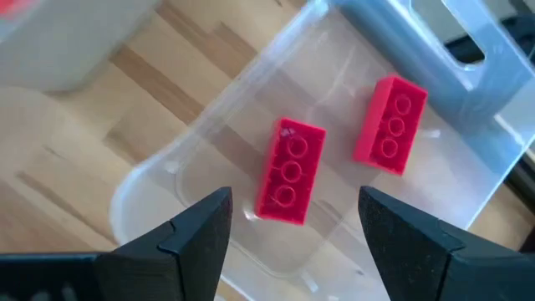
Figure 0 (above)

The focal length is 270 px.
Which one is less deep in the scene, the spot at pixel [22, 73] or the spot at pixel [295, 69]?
Going with the spot at pixel [22, 73].
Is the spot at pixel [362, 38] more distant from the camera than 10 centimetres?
Yep
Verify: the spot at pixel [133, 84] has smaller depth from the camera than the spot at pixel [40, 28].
Nope
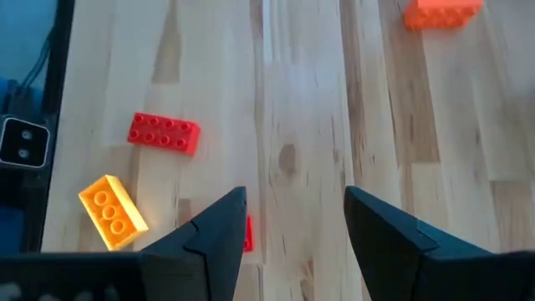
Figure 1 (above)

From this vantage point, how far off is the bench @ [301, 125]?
It's roughly 28.1 centimetres from the lens.
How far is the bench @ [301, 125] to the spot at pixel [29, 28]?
That's roughly 34.1 centimetres.
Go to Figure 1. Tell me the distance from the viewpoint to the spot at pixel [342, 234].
Close to 25.9 centimetres.
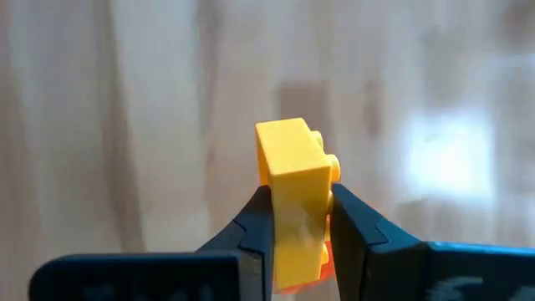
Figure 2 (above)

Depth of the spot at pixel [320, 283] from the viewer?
The spot at pixel [320, 283] sits about 19.8 centimetres away.
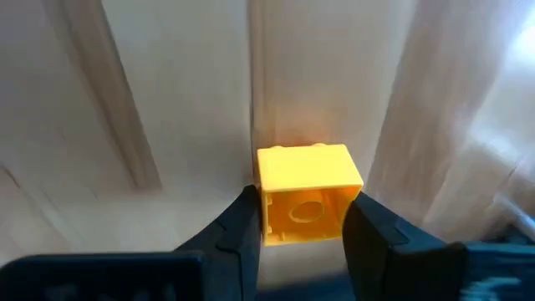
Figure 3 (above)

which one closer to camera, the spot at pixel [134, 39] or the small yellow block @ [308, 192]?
The spot at pixel [134, 39] is closer to the camera.
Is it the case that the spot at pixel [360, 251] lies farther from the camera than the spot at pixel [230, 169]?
Nope
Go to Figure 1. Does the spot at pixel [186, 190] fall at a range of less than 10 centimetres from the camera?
Nope
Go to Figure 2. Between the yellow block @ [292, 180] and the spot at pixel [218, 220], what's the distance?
That's roughly 9.2 centimetres.
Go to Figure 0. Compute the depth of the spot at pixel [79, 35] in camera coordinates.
About 13.8 centimetres from the camera.
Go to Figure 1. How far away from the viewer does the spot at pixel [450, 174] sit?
26.6 centimetres from the camera.
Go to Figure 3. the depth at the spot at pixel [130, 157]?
Roughly 9.2 centimetres.
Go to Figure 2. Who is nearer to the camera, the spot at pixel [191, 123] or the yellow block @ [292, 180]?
The yellow block @ [292, 180], it seems.
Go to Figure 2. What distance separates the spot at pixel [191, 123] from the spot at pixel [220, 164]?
I'd say 2.9 centimetres.
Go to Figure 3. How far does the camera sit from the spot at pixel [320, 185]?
I'd estimate 8.7 centimetres.
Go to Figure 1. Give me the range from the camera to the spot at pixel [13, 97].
Estimated at 27.2 centimetres.
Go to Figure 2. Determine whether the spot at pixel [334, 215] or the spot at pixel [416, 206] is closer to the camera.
The spot at pixel [334, 215].
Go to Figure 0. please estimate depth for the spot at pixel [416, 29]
It's roughly 17.2 centimetres from the lens.
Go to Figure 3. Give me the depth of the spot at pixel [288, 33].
About 7.7 centimetres.
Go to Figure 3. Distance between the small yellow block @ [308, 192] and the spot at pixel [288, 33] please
It's about 5.2 centimetres.
